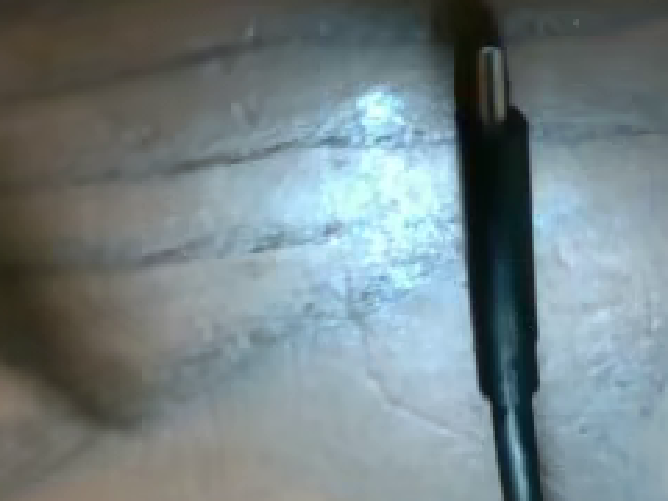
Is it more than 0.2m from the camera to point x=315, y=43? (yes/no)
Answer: no
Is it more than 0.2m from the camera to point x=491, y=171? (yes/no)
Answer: no
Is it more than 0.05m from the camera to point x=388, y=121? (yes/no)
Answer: yes
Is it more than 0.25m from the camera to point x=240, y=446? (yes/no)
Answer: no
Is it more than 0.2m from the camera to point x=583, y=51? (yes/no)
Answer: no
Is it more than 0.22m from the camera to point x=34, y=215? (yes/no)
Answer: no
